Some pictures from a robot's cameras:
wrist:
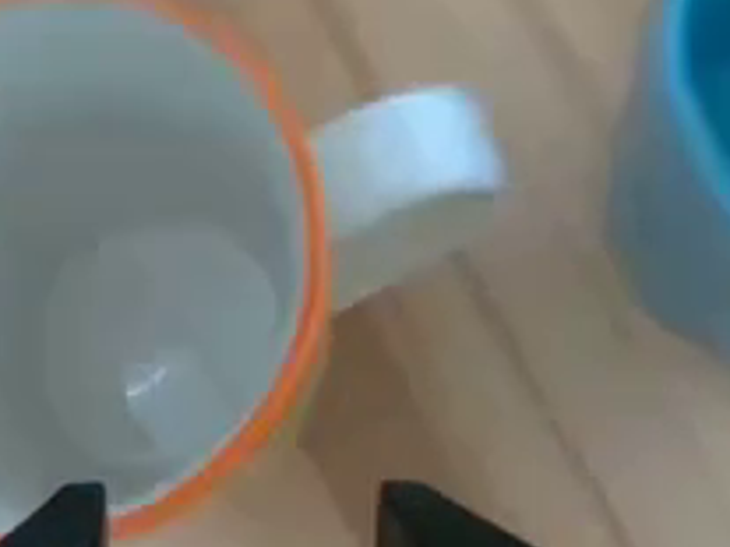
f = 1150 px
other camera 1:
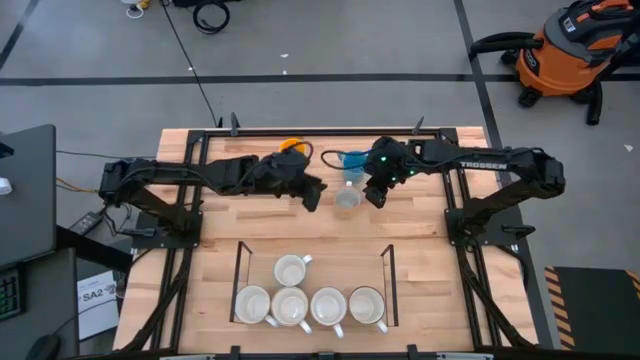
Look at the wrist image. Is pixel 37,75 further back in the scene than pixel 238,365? No
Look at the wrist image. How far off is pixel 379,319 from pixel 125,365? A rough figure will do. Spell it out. Six centimetres
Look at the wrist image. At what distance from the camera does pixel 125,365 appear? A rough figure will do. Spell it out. Twenty-six centimetres
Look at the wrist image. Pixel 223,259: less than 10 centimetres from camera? No
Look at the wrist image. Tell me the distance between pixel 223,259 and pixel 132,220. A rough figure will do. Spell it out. Two centimetres
